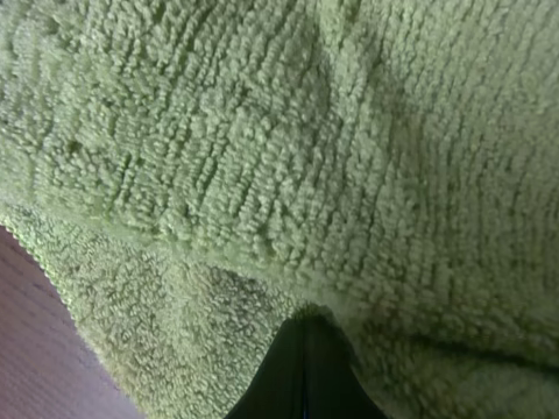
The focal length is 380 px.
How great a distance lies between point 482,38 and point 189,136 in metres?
0.07

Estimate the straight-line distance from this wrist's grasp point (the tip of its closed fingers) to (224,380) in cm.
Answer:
2.3

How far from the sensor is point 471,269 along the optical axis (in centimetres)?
8.0

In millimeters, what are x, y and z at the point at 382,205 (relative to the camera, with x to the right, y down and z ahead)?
(23, -1, 82)

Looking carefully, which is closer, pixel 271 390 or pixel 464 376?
pixel 271 390

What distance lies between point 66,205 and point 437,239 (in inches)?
3.62

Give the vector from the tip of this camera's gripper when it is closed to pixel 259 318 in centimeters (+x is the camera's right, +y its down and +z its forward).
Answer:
(-1.0, -0.7, 0.0)

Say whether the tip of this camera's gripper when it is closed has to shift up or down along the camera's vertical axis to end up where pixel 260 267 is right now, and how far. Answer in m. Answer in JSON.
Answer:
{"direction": "up", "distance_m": 0.021}

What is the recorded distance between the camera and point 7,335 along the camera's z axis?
0.13 metres

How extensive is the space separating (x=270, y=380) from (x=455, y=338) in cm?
4.4

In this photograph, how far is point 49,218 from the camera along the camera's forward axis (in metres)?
0.11

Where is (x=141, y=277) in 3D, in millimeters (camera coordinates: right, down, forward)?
(-37, 18, 105)

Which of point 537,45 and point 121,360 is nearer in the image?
point 537,45

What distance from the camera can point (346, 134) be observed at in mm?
82

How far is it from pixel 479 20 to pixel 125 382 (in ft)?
0.42

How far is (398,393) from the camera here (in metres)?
0.09

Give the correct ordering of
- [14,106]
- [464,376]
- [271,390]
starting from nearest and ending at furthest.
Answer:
[271,390] → [464,376] → [14,106]

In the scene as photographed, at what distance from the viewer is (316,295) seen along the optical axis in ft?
0.29

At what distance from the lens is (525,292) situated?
0.255 ft

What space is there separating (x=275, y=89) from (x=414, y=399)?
0.253 feet

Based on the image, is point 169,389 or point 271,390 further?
point 169,389

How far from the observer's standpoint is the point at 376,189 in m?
0.08

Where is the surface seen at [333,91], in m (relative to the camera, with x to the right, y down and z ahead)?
(0.012, -0.026, 0.083)

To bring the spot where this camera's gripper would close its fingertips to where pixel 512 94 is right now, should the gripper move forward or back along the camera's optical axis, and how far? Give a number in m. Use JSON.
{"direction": "back", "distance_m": 0.020}

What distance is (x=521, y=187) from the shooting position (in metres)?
0.08

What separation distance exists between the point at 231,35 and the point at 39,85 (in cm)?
5.4

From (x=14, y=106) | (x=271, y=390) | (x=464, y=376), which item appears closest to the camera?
(x=271, y=390)
